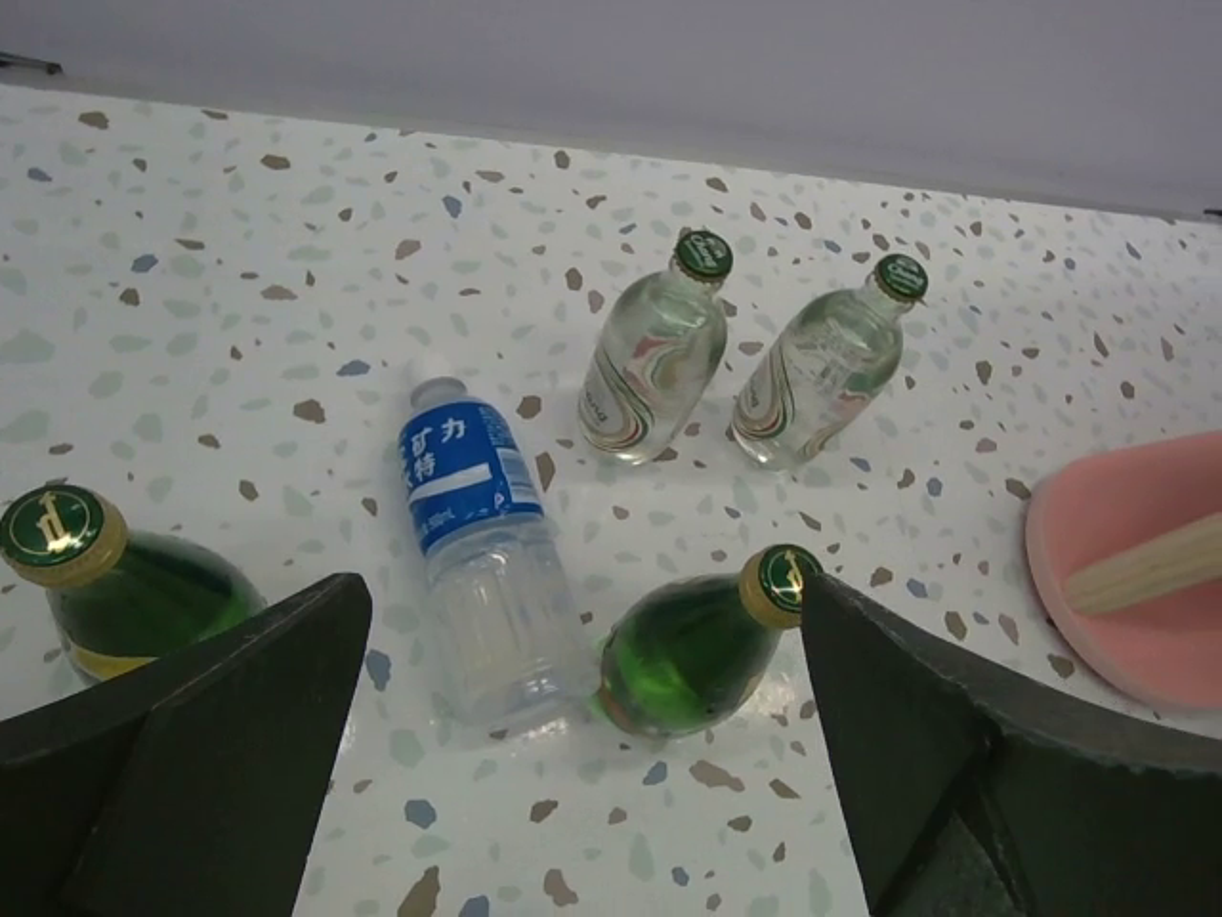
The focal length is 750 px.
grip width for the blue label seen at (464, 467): 6.0 centimeters
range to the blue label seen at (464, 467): 37.8 centimeters
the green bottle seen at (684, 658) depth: 30.3 centimeters
